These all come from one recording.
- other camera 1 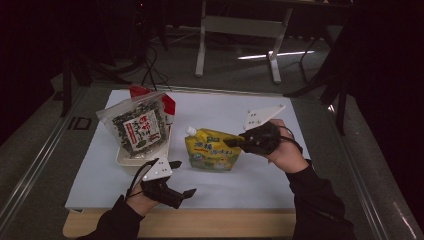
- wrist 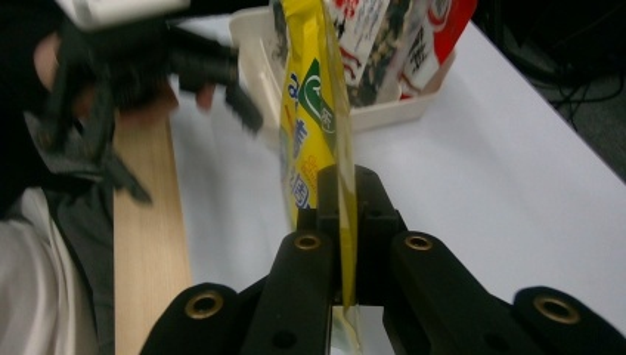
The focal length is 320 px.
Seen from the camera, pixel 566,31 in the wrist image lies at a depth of 48.3 in.
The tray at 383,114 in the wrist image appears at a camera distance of 14.6 in.
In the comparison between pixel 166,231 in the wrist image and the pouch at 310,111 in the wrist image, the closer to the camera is the pouch at 310,111 in the wrist image.
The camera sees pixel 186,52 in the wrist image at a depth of 9.2 in.
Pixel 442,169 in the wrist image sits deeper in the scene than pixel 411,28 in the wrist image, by 2.8 in.
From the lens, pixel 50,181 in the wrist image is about 17.2 in away.
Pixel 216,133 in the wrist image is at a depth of 15.1 in.
